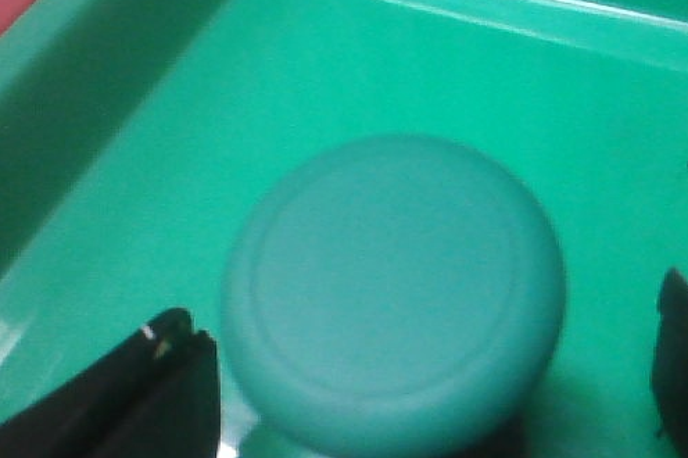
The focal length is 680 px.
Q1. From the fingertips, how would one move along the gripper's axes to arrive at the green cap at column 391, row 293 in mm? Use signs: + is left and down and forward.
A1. [5, -33, -35]

